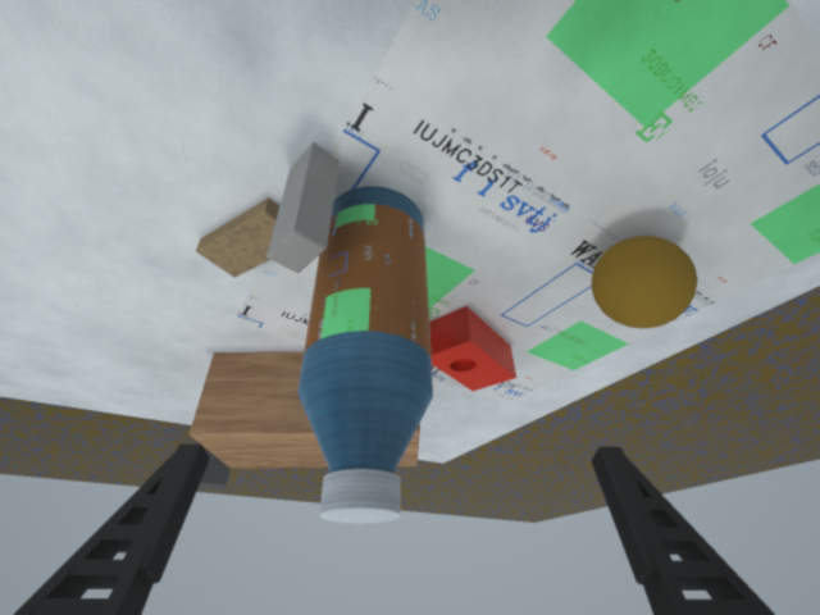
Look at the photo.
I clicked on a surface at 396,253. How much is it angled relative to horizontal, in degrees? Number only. 90
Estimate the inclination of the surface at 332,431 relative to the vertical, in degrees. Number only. 28
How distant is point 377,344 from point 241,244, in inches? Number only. 4.9
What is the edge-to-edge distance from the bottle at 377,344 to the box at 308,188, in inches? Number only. 0.5
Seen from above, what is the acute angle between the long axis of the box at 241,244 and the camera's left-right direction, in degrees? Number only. 31
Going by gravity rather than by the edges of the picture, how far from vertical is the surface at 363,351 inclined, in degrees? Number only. 0
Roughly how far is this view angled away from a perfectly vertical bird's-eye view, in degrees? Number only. 54
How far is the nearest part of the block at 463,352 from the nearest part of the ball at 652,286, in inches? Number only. 3.4
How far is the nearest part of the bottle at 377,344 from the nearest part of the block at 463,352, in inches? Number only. 2.9
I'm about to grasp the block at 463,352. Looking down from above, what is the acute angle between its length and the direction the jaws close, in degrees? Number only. 52
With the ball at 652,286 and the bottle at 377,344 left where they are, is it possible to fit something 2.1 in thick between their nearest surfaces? yes
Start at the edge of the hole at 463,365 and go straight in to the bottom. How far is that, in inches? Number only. 0.3
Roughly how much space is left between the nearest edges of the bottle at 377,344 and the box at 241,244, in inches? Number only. 0.5
